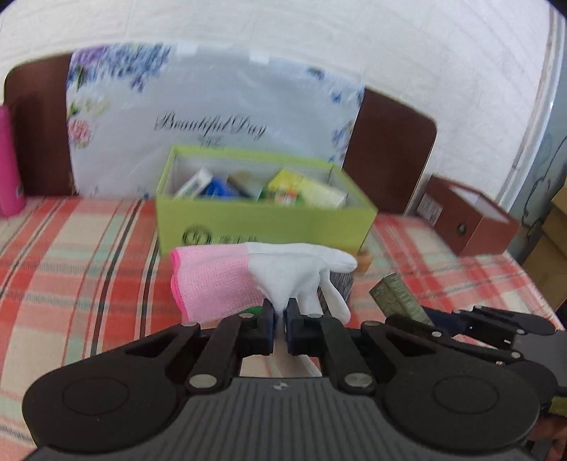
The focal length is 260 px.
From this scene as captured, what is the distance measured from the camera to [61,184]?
13.42 inches

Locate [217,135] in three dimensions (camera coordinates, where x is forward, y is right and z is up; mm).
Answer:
(379, -97, 163)

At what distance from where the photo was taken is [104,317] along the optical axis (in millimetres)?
220

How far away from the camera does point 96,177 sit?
1.177 feet

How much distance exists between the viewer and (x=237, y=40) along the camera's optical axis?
311 mm

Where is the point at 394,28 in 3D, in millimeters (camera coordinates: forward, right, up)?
(329, 210, 384)

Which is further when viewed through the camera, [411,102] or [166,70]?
[411,102]

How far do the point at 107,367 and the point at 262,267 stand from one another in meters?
0.10

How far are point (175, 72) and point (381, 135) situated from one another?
374mm

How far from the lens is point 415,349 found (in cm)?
7.7

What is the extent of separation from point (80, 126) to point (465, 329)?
54.8 cm

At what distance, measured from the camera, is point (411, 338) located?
3.18 inches

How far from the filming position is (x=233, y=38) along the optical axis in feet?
1.01

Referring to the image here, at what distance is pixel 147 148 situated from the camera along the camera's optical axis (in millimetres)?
359

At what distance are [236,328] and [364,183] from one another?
476 mm

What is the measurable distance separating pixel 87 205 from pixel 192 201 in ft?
0.79

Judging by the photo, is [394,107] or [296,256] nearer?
[296,256]

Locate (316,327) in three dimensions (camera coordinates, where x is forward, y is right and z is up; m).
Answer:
(0.101, 0.015, -0.035)

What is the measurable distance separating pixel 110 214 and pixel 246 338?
14.18 inches

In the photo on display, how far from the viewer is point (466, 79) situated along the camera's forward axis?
16.06 inches

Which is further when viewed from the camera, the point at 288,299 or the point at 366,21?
the point at 366,21

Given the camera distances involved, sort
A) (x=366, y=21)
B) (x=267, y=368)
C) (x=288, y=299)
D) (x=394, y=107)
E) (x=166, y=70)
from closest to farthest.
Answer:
(x=288, y=299) < (x=267, y=368) < (x=166, y=70) < (x=366, y=21) < (x=394, y=107)

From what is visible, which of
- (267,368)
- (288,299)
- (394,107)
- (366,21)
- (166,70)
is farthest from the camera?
(394,107)
